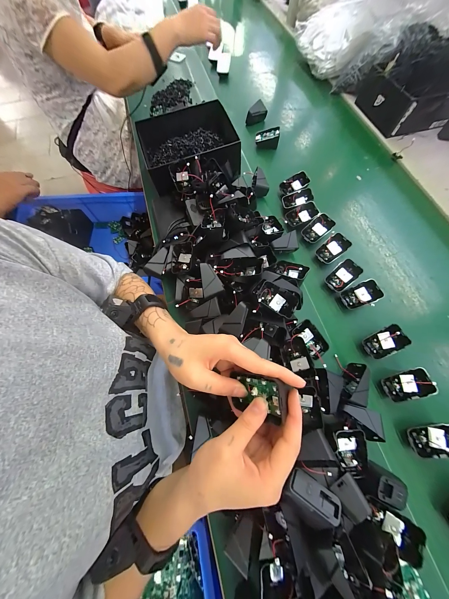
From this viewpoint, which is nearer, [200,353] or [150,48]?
[200,353]

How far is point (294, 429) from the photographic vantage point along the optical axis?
17.9 centimetres

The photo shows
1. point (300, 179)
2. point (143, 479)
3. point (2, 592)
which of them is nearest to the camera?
point (2, 592)

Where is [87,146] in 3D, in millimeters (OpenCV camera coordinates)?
(-513, -575, 749)

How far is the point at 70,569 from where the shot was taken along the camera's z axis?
147mm

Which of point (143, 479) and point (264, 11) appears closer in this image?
point (143, 479)

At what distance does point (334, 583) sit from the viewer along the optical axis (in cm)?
23.1

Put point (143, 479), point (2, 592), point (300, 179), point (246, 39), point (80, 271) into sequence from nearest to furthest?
point (2, 592) < point (143, 479) < point (80, 271) < point (300, 179) < point (246, 39)

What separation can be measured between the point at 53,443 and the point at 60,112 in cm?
99.3

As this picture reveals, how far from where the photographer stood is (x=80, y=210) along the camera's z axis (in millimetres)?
834

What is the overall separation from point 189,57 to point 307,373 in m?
1.172

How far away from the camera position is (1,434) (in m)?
0.131

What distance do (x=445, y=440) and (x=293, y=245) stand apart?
1.347 ft

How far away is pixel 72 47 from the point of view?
50.9 cm

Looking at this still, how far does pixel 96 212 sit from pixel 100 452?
3.111 feet

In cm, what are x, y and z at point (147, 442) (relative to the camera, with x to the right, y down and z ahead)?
(-9.3, 17.3, 24.1)

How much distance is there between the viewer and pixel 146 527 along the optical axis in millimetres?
210

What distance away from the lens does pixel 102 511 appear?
0.169 metres

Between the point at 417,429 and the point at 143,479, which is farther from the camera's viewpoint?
the point at 417,429

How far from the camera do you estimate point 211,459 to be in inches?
7.08

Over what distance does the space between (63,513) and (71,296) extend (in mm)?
182

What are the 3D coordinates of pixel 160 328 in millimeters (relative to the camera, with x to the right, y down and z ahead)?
(-83, 38, 258)

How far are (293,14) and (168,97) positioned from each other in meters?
0.721
